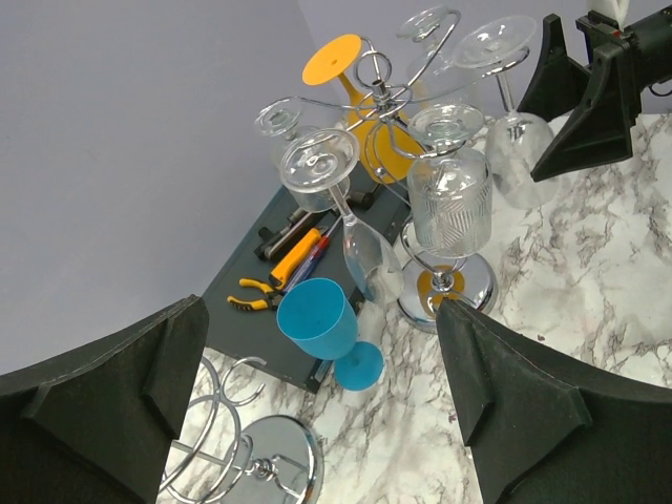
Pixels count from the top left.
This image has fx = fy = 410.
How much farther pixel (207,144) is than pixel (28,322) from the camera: 17.9 centimeters.
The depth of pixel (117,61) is 60.2 centimeters.
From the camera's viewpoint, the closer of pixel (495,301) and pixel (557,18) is pixel (557,18).
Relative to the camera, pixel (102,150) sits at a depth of 60.6 centimeters.
